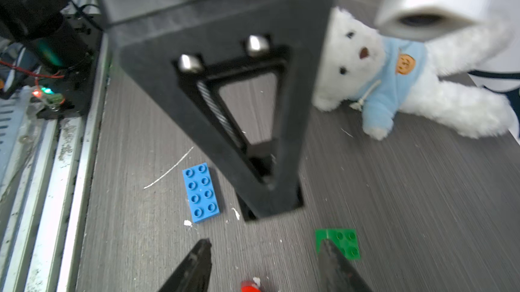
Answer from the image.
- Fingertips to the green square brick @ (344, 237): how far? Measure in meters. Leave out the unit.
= 0.19
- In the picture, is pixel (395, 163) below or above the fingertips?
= above
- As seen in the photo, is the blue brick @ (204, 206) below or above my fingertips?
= above
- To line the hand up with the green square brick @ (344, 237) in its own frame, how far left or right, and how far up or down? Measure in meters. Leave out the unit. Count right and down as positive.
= [0.09, 0.13]
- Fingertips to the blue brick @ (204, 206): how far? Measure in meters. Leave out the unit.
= 0.18
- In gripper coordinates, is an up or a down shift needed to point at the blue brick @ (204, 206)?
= down
